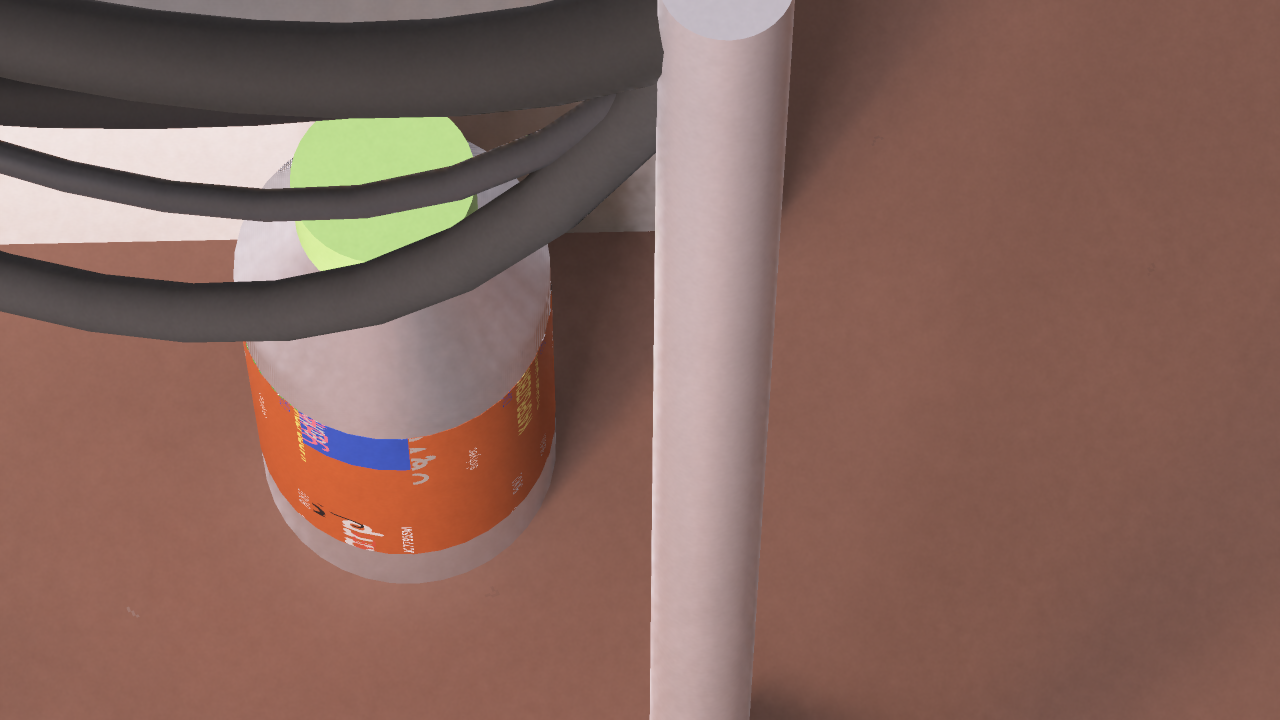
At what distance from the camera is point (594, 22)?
535 mm

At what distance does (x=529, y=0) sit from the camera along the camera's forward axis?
3.285 feet

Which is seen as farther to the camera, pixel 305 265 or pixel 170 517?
pixel 170 517

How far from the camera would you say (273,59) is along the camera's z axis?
22.96 inches

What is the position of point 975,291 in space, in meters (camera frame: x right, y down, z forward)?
(0.062, -0.013, 0.982)

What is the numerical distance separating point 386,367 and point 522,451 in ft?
0.18

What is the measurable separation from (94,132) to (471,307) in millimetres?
98

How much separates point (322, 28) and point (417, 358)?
300 millimetres

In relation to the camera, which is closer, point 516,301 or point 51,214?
point 516,301

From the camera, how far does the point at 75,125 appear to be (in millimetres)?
624

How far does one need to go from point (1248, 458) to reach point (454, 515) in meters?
0.15

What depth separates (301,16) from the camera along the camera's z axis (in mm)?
1000

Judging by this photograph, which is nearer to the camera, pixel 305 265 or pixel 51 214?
pixel 305 265

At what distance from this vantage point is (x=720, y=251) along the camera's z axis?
56.0 centimetres

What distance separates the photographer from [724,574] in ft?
2.13

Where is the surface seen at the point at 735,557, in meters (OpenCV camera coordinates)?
(0.012, 0.024, 0.646)

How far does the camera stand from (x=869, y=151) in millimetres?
993
